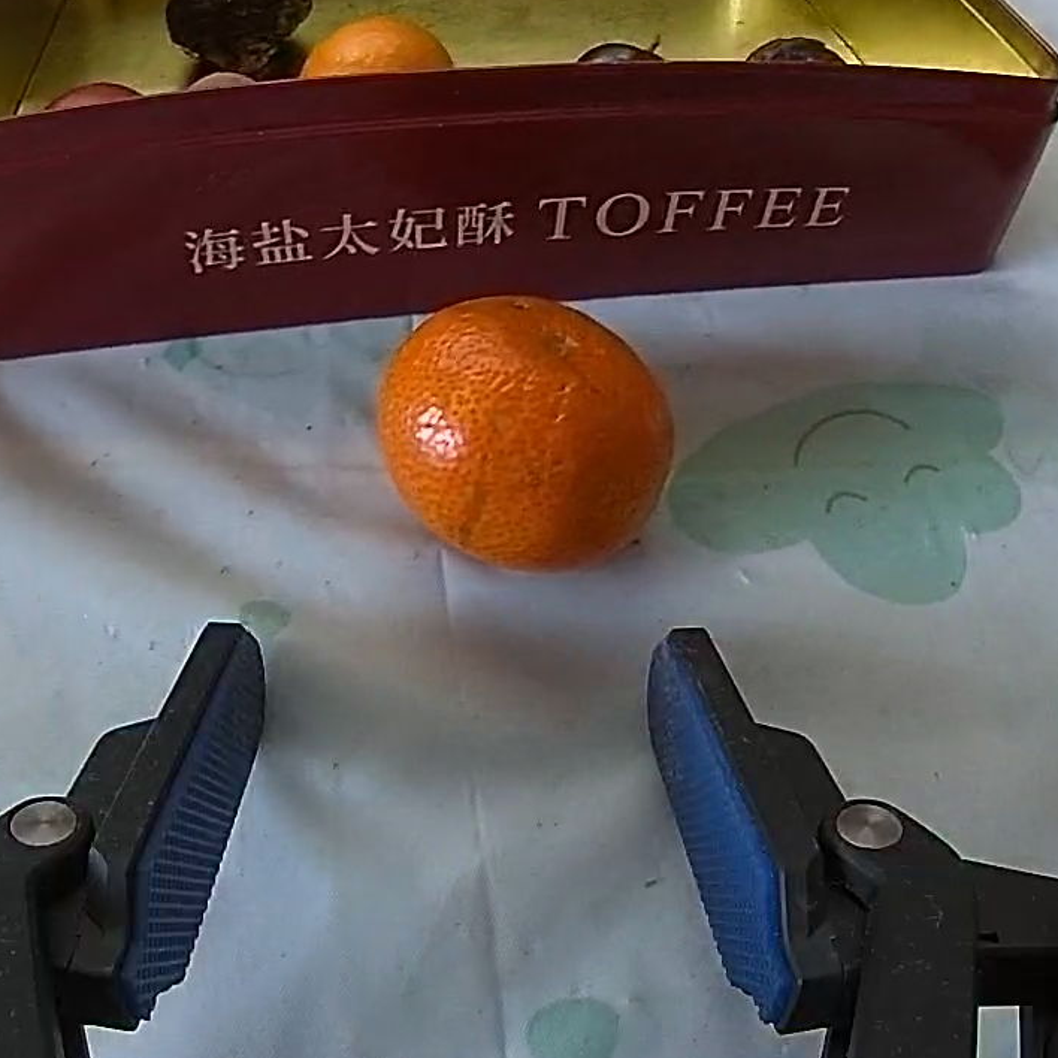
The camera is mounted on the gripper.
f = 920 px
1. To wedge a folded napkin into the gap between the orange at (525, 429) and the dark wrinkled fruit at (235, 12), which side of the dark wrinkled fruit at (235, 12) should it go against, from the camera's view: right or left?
Right
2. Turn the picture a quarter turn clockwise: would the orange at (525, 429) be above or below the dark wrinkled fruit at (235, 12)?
Below
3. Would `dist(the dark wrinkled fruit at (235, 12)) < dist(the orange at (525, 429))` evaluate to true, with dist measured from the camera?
No
